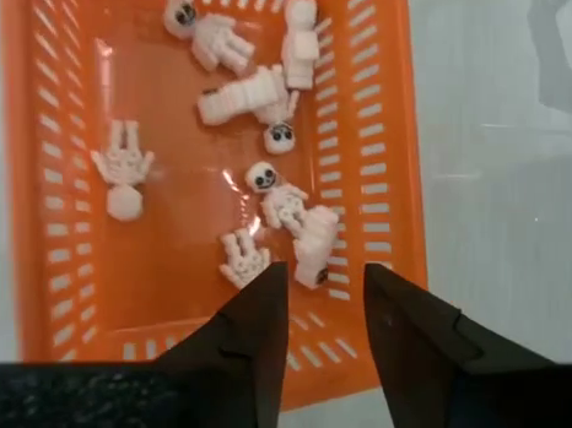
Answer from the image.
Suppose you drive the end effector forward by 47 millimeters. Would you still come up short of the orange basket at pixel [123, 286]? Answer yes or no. no
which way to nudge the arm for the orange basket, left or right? Going by the photo, left.
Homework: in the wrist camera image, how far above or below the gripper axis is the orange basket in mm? Just 20 millimeters down.
